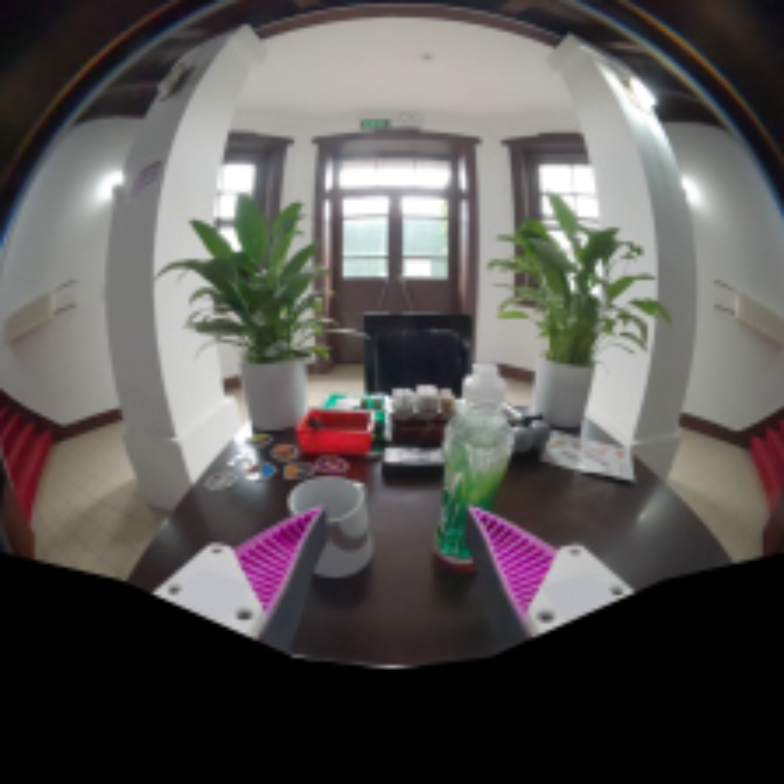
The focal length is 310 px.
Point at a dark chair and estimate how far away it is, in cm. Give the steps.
Position in the image: (414, 351)
Endpoints: (376, 362), (467, 362)
Apparent size = 467 - 376 = 91 px
True size: about 33.3 cm
Distance from the camera = focal length * true size / apparent size = 310 * 33.3 / 91 = 113.4 cm
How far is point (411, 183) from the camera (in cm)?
284.4
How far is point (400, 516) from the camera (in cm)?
41.7
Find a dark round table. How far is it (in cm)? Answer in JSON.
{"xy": [404, 603], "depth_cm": 27.5}
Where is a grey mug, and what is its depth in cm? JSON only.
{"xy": [337, 523], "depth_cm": 27.4}
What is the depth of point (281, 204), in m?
2.765
